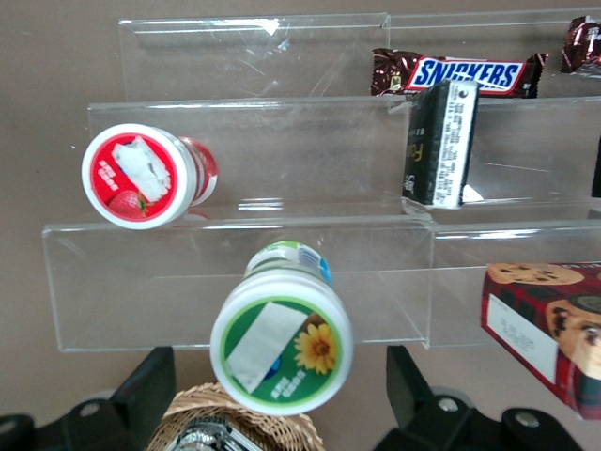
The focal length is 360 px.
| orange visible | no |
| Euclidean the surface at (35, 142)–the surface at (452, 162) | 37 cm |
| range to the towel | no towel in this image |
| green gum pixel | (282, 339) |
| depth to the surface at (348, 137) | 33 cm |
